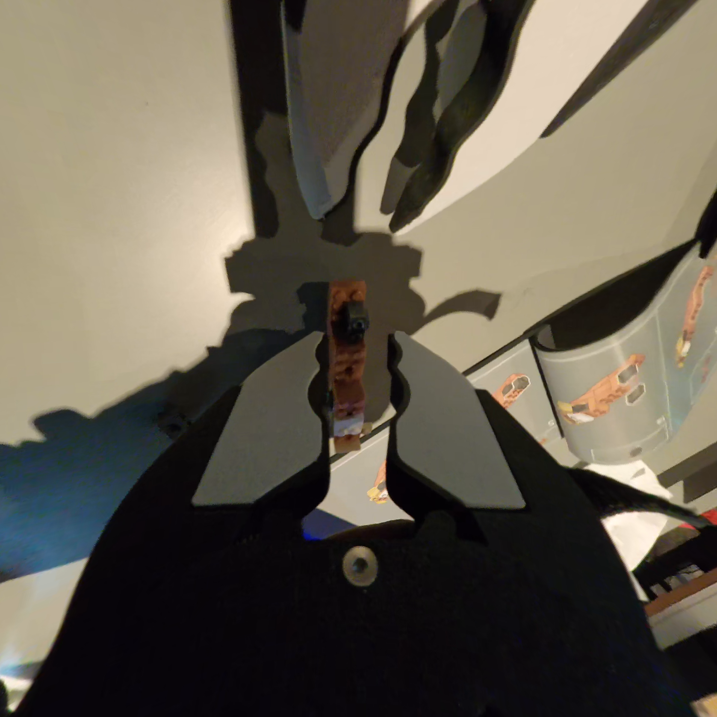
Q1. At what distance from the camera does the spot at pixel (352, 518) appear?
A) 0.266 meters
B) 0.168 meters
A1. A)

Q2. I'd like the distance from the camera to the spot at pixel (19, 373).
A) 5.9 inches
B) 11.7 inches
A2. A)

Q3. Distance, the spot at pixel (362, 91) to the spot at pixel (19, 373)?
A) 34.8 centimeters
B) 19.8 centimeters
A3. B)

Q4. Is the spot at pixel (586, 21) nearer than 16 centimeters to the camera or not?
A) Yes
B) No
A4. A)

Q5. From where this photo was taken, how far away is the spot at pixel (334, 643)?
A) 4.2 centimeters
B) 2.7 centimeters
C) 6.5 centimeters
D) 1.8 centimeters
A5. A)

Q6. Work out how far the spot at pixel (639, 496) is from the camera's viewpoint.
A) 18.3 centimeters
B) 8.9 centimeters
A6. B)

